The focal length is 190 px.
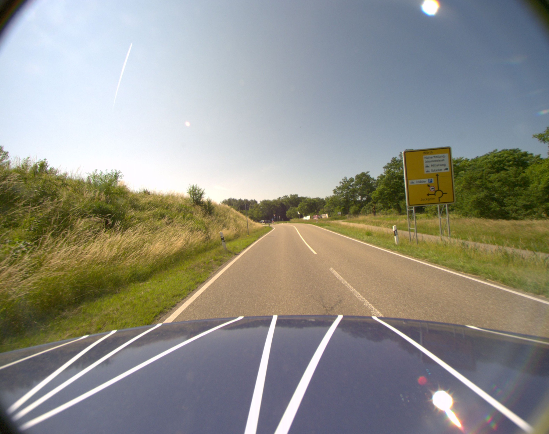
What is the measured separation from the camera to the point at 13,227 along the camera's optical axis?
5.40 m

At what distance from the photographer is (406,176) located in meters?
11.6

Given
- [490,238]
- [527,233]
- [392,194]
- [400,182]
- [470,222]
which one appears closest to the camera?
[527,233]

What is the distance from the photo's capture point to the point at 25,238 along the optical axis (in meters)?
5.06

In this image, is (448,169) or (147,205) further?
(147,205)

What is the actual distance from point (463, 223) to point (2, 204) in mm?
30068

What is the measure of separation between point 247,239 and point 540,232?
1865cm

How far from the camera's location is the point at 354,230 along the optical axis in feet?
60.3

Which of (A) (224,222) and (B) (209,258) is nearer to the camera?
(B) (209,258)

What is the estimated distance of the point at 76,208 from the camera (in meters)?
7.56

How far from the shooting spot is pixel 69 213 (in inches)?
288

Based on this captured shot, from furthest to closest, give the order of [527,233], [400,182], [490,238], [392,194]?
[392,194]
[400,182]
[490,238]
[527,233]

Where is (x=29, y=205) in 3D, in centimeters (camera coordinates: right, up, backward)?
(-848, 46, -665)

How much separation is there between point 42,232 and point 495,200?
35154 mm

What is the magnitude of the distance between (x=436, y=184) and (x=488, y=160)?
64843 mm

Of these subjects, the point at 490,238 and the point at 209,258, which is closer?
the point at 209,258

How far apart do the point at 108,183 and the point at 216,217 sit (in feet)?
39.8

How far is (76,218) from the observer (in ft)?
24.1

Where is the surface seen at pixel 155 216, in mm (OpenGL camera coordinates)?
(-6207, 133, -9983)

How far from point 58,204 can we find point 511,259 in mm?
15348

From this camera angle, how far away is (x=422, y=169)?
982 centimetres

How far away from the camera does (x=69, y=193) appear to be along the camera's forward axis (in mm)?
8145

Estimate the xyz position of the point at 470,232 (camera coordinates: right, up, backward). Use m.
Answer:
(16.26, -1.08, -16.06)
